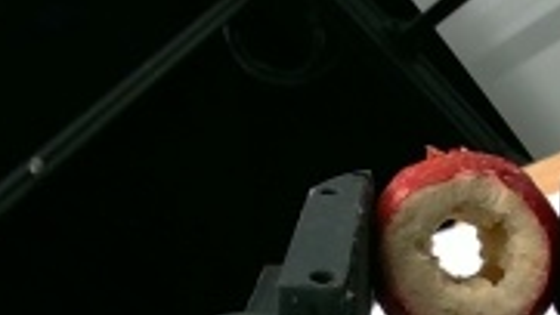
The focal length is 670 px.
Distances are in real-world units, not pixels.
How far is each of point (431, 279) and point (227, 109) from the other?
4.705 ft

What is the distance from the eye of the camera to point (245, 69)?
1.560 metres

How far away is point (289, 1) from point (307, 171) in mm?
410

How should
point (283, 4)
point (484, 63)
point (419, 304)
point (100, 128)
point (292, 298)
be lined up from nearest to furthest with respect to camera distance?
point (292, 298), point (419, 304), point (100, 128), point (283, 4), point (484, 63)

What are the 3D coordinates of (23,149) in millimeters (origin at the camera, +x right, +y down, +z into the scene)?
(-454, -11, 1334)

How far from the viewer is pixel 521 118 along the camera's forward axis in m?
1.891

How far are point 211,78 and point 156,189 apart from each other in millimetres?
279

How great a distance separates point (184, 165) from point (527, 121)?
3.326ft

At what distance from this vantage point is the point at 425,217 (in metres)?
0.101

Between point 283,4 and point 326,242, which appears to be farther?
point 283,4

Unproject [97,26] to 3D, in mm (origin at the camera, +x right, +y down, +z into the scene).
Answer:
(-353, -261, 1452)

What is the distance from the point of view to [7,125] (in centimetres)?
133.5

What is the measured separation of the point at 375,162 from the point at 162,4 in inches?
23.47

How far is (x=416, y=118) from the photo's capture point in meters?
1.637

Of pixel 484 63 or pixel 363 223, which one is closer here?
pixel 363 223

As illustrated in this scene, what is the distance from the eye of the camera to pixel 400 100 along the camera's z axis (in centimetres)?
162.8

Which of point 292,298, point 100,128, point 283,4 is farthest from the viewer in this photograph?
point 283,4

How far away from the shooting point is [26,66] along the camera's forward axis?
1.375 meters

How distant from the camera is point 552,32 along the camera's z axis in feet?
5.459

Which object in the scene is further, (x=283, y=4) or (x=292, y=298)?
(x=283, y=4)

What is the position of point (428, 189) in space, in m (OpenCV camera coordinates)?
(0.023, 0.005, 0.101)

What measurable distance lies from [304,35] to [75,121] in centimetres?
58.3

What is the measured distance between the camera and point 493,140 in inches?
64.98
